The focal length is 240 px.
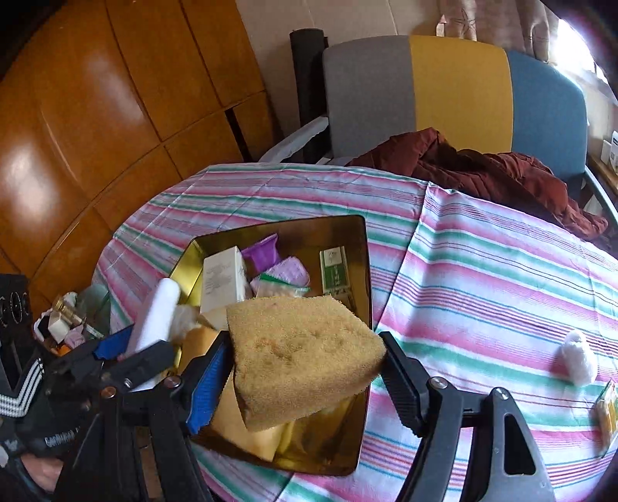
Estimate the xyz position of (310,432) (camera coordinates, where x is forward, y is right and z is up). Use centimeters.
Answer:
(18.8, 0.7, -15.5)

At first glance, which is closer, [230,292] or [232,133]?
[230,292]

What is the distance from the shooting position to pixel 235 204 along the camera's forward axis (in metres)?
0.505

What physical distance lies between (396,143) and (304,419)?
580 millimetres

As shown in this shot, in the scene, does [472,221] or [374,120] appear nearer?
[472,221]

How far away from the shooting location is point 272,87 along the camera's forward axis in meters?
1.114

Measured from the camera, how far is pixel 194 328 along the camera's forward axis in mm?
227

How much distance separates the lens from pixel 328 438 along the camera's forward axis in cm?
18.0

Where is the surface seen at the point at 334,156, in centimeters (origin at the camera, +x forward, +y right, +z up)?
(98.4, 13.8, 51.2)

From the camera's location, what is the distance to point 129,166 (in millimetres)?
675

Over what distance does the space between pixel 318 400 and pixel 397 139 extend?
587 millimetres

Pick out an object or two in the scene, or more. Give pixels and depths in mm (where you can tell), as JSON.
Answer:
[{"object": "purple packet", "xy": [262, 251], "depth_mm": 314}, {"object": "small packet", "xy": [608, 409]}, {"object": "green box", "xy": [333, 270], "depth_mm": 264}, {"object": "cotton ball", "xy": [577, 359]}, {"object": "dark red jacket", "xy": [482, 165], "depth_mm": 374}, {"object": "white box", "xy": [224, 281], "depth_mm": 270}]

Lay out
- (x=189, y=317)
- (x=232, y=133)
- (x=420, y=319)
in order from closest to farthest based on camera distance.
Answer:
(x=420, y=319) < (x=189, y=317) < (x=232, y=133)

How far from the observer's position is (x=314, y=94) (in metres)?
0.879

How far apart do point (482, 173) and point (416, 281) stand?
1.146 feet

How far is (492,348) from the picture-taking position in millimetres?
183

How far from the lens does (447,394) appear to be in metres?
0.061

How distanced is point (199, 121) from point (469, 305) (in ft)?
3.897
